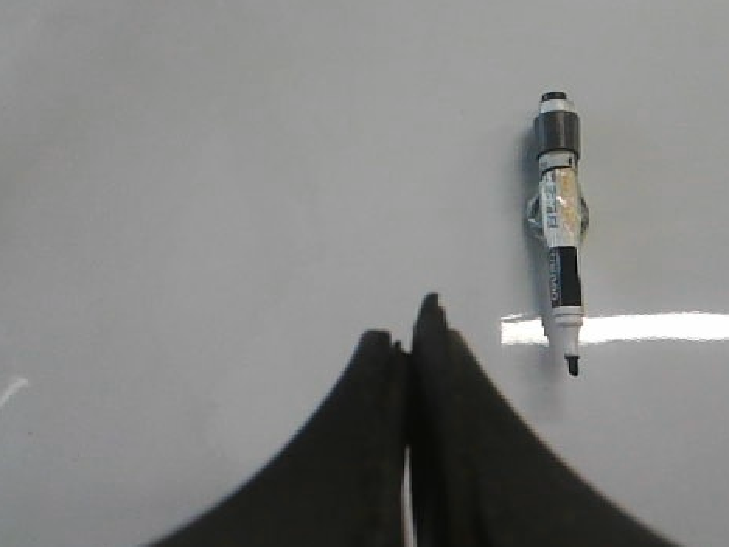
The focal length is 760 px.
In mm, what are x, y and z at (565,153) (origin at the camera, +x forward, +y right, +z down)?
(359, 97, -58)

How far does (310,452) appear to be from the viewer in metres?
0.086

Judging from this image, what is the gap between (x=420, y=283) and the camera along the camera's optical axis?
15.04 inches

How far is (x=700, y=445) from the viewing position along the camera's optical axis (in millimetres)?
354

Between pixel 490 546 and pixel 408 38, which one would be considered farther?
pixel 408 38

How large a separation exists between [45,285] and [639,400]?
11.88 inches

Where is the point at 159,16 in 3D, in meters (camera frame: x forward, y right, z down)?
(0.427, -0.115, -0.144)

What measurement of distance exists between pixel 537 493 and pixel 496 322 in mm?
303

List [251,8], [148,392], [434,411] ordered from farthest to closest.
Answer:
[251,8] → [148,392] → [434,411]

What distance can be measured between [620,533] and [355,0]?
387 mm

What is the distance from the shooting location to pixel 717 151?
37.3 centimetres

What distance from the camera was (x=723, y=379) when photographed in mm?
357

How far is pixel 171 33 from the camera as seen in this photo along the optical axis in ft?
1.391

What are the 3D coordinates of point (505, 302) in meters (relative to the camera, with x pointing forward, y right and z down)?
(0.376, 0.070, 0.014)

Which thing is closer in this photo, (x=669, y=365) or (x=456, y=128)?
(x=669, y=365)

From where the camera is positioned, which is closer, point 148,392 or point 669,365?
point 669,365

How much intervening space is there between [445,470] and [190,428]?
319mm

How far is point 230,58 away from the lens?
417 millimetres

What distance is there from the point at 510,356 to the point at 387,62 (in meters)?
0.168

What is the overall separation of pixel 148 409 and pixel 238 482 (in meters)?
0.058

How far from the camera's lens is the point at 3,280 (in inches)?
16.15

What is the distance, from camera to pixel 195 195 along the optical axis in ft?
1.330

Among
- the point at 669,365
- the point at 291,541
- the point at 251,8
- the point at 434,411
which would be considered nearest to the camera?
the point at 291,541
